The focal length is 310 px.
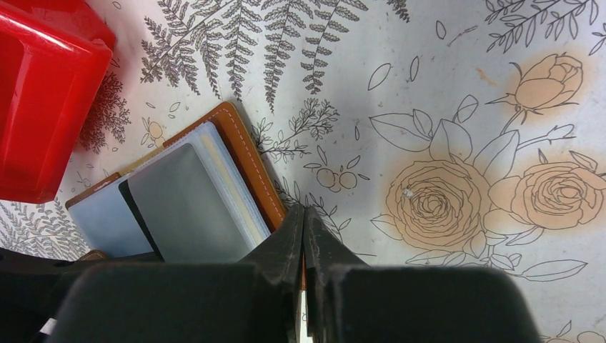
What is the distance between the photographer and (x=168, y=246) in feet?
0.568

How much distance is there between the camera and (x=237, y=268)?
0.033 metres

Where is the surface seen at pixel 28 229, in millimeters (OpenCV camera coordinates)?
(-247, 49, 272)

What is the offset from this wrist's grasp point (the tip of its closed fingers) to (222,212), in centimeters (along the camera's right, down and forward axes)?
(-4.2, 0.1, 0.9)

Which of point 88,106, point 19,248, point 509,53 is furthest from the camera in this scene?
point 19,248

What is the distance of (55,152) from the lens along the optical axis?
16.8 centimetres

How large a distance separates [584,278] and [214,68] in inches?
6.98

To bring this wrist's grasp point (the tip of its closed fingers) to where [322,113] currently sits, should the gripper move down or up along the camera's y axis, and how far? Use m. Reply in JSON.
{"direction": "up", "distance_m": 0.045}

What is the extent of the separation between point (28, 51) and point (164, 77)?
54 millimetres

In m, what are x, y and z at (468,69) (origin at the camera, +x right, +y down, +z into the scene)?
(0.058, -0.037, 0.109)

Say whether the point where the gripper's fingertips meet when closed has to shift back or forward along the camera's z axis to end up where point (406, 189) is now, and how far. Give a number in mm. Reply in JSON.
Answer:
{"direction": "back", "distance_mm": 19}

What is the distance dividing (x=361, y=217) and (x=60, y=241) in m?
0.261

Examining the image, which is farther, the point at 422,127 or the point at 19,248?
the point at 19,248

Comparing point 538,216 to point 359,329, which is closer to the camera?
point 359,329

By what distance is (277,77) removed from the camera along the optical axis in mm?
138

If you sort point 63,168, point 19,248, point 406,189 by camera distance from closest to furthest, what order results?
point 406,189 → point 63,168 → point 19,248

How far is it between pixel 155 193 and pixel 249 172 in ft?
0.183

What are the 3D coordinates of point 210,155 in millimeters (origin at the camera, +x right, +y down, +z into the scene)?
(-47, -10, 152)

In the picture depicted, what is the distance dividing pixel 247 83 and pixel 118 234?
0.422ft

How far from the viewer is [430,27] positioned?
110mm

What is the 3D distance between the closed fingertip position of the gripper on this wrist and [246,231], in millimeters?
33

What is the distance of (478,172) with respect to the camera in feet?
0.386

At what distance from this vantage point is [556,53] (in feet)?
0.323

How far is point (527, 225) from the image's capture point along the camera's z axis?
11.6cm

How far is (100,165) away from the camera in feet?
0.676

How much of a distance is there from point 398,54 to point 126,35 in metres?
0.144

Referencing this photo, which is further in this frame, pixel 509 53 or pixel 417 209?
pixel 417 209
